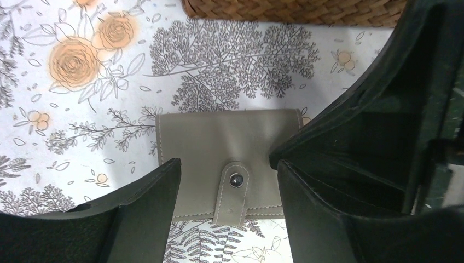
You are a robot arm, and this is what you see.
State whether the fingertips appear to the right or left of the wicker basket located at (366, 13) in the image.
Answer:
left
When the card holder located at (222, 142) is moved to the wicker basket located at (366, 13), does it go right or left in the photo?
Answer:
right
To drag the card holder located at (222, 142) across to the wicker basket located at (366, 13), does it go up or down in the image?
Answer:
up
